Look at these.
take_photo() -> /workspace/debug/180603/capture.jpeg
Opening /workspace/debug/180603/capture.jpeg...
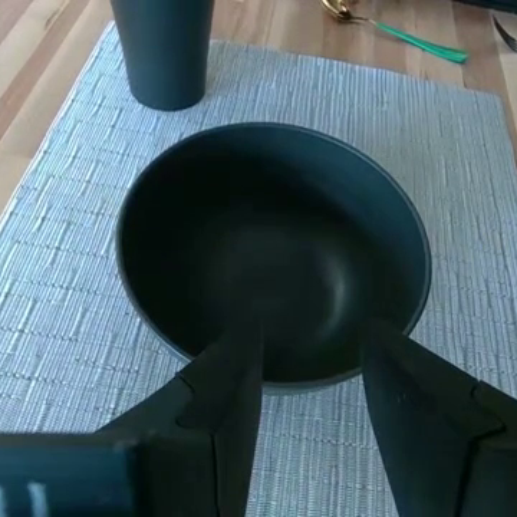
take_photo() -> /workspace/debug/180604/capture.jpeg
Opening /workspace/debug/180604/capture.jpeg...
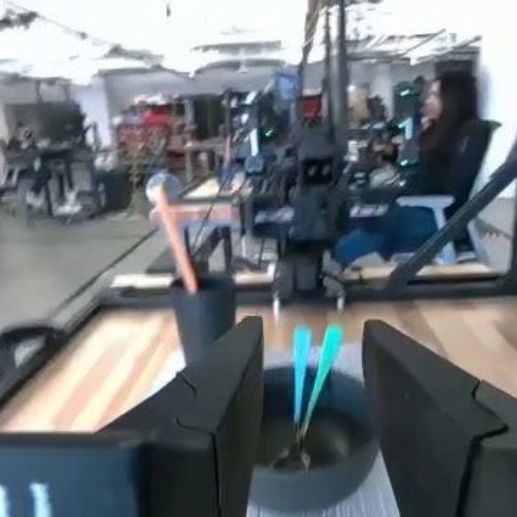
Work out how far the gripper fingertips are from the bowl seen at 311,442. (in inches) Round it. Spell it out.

Fourteen inches

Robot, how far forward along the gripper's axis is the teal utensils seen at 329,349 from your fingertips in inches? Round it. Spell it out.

Twelve inches

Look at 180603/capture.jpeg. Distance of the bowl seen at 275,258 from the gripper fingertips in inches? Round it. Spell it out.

Seven inches

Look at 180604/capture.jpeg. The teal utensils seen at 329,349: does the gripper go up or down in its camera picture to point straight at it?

Down

